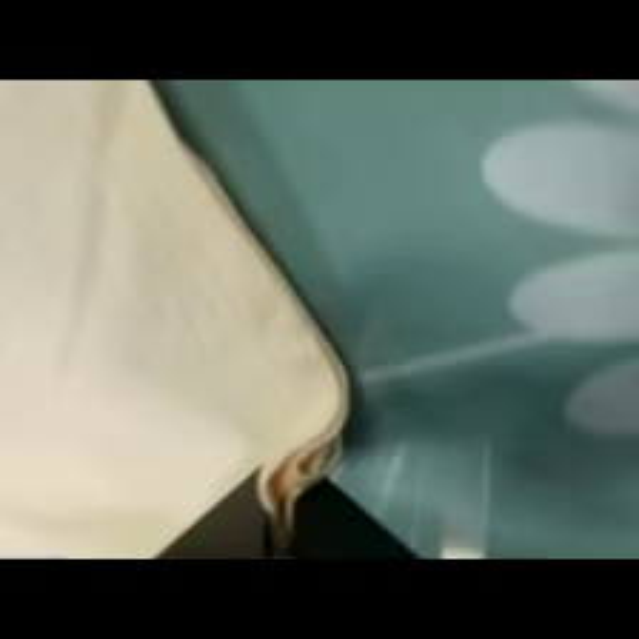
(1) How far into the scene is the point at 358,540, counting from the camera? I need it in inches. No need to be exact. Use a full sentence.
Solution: The point at 358,540 sits 5 in from the camera.
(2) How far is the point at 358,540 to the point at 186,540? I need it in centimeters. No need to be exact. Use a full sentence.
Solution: Between the point at 358,540 and the point at 186,540, the distance is 4 cm.
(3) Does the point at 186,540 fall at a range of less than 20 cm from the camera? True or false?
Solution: True
